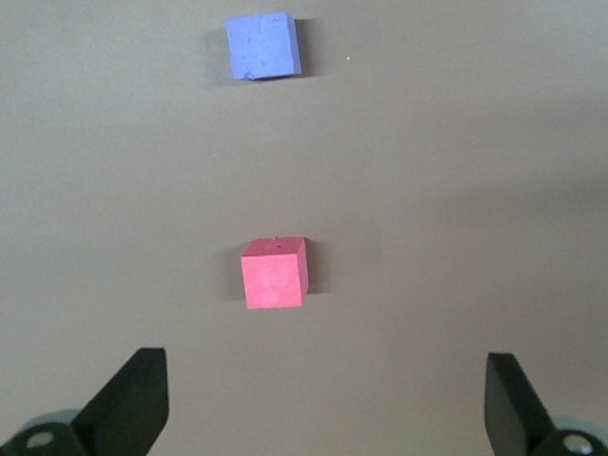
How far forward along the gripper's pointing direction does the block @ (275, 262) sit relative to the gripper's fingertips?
40.0 cm
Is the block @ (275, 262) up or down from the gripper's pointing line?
down
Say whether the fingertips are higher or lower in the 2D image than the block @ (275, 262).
lower
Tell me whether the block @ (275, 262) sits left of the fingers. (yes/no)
yes
